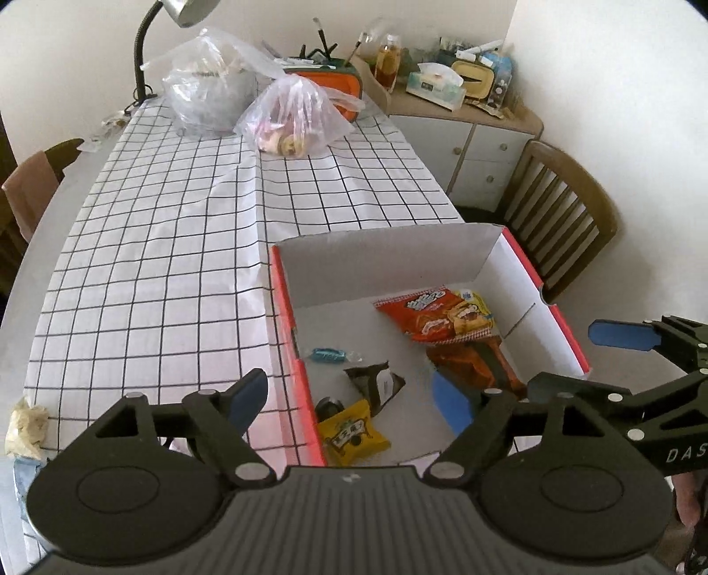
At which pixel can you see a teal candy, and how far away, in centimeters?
(327, 354), 34.5 centimeters

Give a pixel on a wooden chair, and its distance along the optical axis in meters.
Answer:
[561,212], 0.876 meters

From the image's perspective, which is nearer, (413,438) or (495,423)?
(495,423)

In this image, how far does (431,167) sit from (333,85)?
0.463 m

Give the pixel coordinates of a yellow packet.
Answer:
(351, 435)

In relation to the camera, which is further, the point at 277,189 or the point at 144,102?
the point at 144,102

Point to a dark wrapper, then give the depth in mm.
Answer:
(376, 380), 298 mm

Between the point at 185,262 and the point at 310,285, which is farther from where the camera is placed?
the point at 185,262

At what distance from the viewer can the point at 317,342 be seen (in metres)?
0.362

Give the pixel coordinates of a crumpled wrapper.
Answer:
(26, 425)

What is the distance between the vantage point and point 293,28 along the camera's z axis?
736 millimetres

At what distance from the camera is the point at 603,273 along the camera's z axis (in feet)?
2.574

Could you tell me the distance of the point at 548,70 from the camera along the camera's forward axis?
2.525 ft

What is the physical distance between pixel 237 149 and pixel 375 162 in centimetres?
27.3

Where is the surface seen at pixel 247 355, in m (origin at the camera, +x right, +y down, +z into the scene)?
(-0.111, 0.065, 0.340)

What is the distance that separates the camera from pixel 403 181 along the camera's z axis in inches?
22.73

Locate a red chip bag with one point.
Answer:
(435, 314)

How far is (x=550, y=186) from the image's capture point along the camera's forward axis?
894 millimetres

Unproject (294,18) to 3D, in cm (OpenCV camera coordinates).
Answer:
(-16.5, -81.1, 70.9)

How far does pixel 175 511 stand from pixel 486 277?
0.434m

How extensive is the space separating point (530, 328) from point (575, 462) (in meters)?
0.333

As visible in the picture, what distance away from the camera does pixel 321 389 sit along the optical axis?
13.01 inches

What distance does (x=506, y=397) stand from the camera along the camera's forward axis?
8.9cm
